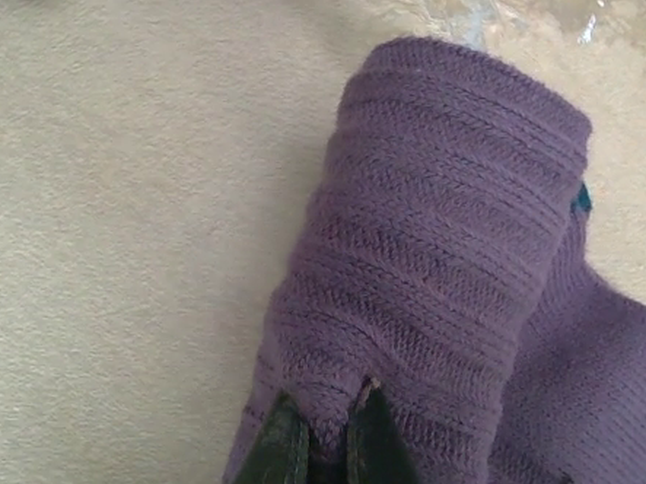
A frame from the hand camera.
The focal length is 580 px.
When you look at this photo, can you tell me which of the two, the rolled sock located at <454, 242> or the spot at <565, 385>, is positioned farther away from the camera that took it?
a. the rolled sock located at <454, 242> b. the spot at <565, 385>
b
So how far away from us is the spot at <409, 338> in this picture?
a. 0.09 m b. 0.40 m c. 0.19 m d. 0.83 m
a
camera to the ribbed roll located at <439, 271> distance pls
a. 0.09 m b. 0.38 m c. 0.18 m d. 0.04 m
a
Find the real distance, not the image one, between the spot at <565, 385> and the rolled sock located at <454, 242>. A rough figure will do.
0.06 m.
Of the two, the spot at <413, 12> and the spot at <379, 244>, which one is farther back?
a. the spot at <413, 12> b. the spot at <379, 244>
a
